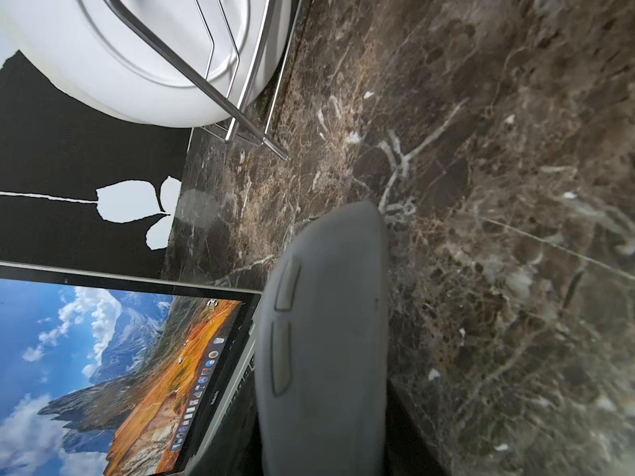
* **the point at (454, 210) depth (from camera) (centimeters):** 15.6
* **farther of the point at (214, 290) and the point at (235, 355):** point at (235, 355)
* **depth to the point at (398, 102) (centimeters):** 18.2
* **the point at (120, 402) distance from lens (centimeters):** 28.5
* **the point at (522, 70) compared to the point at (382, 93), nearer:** point at (522, 70)
